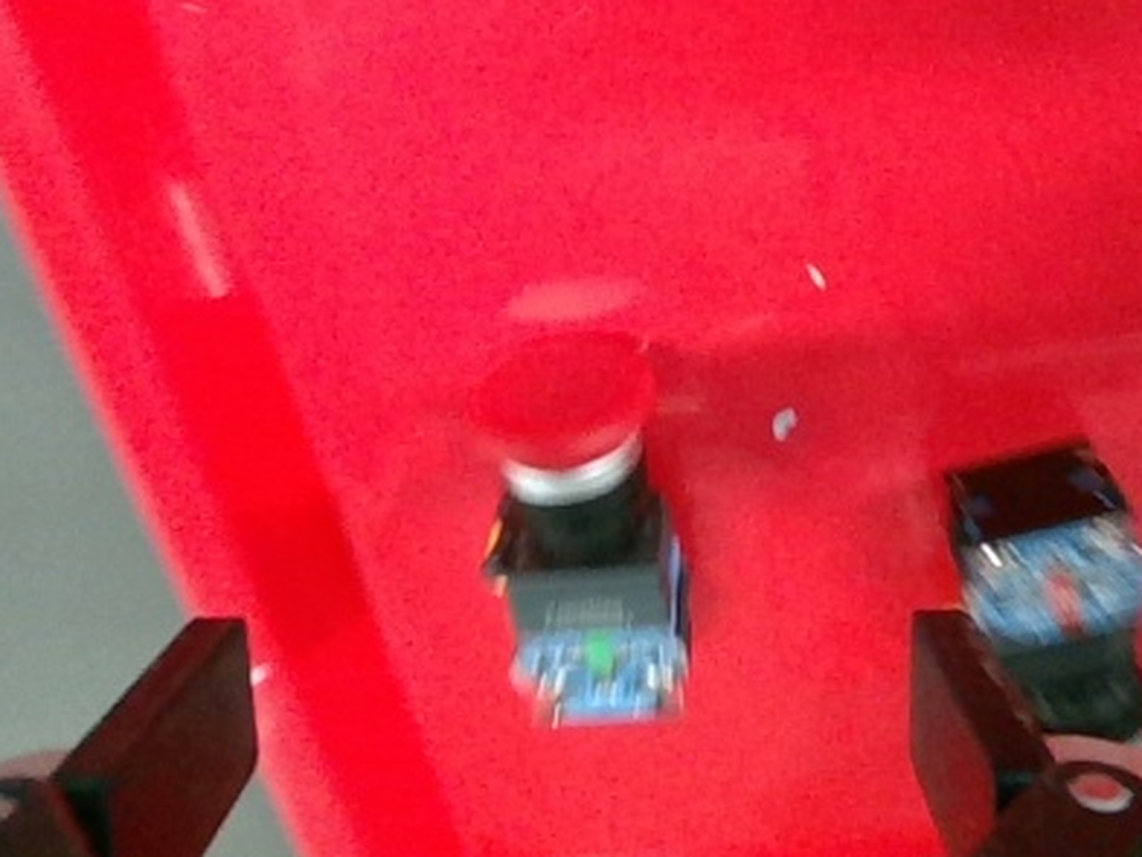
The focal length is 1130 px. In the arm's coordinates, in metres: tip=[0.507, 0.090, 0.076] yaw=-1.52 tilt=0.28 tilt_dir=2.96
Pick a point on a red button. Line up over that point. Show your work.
Red button: pixel (568, 396)
Where the gripper would land: (622, 479)
Gap right in the picture ≈ -0.014 m
Gap up in the picture ≈ 0.005 m
Picture right, in the arm's axes = (cos(yaw), sin(yaw)) = (cos(-1.52), sin(-1.52)) = (0.051, -0.999)
Picture up, in the arm's axes = (-sin(yaw), cos(yaw)) = (0.999, 0.051)
Move = gap right × picture right + gap up × picture up = -0.014 × (0.051, -0.999) + 0.005 × (0.999, 0.051) = (0.004, 0.014) m
New position = tip + move = (0.507, 0.090) + (0.004, 0.014) = (0.511, 0.104) m
Length of the move = √(0.004² + 0.014²) = 0.015 m
Already lined up (within 0.02 m)? 0.015 < 0.02, so yes
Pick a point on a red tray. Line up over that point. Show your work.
Red tray: pixel (980, 1)
Where the gripper would land: (622, 479)
Gap right in the picture ≈ 0.066 m
Gap up in the picture ≈ 0.087 m
Picture right, in the arm's axes = (cos(yaw), sin(yaw)) = (cos(-1.52), sin(-1.52)) = (0.051, -0.999)
Picture up, in the arm's axes = (-sin(yaw), cos(yaw)) = (0.999, 0.051)
Move = gap right × picture right + gap up × picture up = 0.066 × (0.051, -0.999) + 0.087 × (0.999, 0.051) = (0.090, -0.061) m
New position = tip + move = (0.507, 0.090) + (0.090, -0.061) = (0.597, 0.029) m
Length of the move = √(0.090² + (-0.061)²) = 0.109 m
Already lined up (within 0.02 m)? 0.109 ≥ 0.02, so no
